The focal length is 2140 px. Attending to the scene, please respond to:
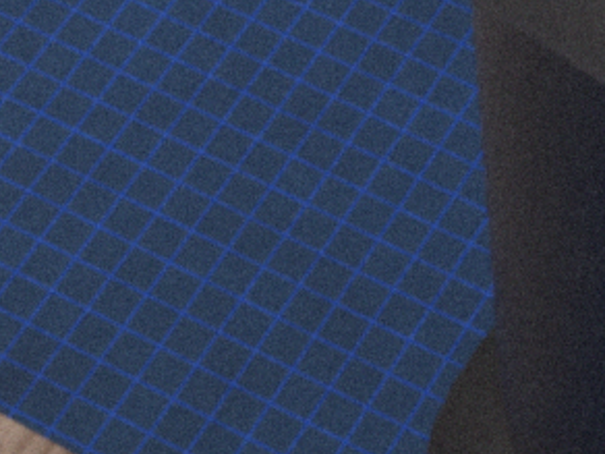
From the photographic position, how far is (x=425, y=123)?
1.099 metres

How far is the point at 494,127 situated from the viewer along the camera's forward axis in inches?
21.22

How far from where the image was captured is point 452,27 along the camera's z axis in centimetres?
112.8

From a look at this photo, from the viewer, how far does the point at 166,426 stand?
1.021m

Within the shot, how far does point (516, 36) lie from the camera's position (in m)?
0.480
